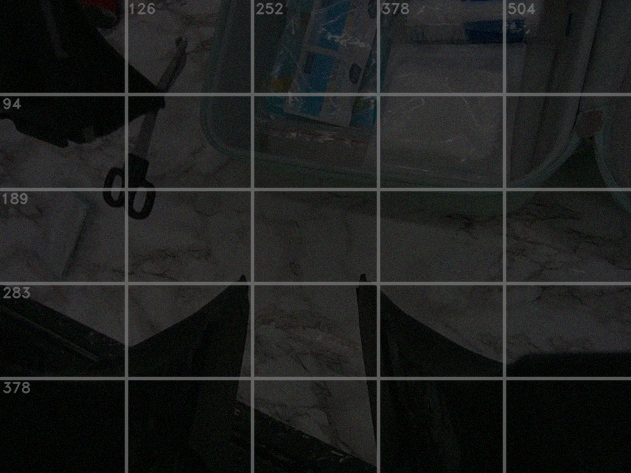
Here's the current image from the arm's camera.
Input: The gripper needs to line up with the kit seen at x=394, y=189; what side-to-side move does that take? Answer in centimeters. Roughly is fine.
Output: right: 5
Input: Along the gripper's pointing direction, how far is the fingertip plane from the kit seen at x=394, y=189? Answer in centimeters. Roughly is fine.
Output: 9
